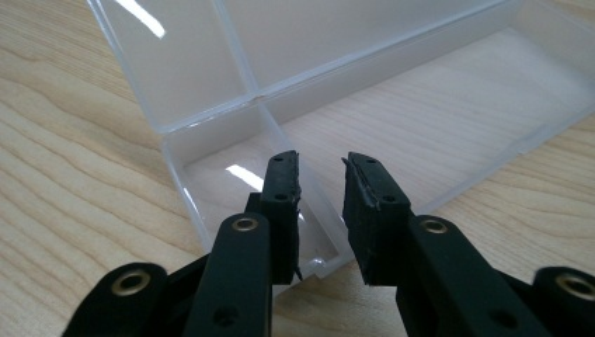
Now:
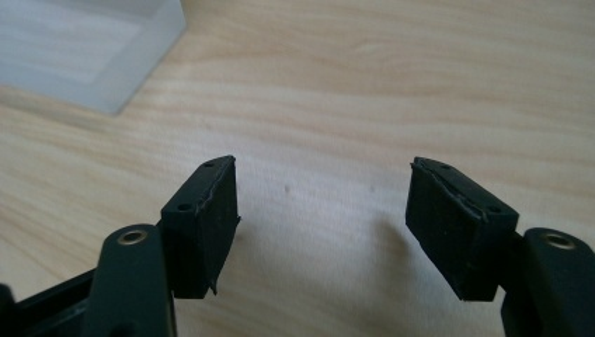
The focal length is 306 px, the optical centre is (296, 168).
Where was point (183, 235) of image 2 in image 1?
on the gripper
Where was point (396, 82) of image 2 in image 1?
out of view
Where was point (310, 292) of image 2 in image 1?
out of view
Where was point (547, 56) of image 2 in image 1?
out of view
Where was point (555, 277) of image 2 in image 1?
on the gripper
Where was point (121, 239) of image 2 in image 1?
on the gripper
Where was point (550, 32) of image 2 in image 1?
out of view
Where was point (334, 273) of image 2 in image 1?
out of view
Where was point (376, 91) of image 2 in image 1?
out of view
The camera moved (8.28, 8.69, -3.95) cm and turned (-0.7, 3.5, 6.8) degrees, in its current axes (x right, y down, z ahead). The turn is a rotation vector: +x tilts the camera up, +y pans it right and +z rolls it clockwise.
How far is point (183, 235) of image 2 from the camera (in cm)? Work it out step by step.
In image 1: it moves with the camera, so can't triangulate
Depth by eye ≈ 6.7 cm
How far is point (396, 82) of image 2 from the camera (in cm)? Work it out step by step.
In image 1: out of view, so can't triangulate
Depth by eye ≈ 15.0 cm
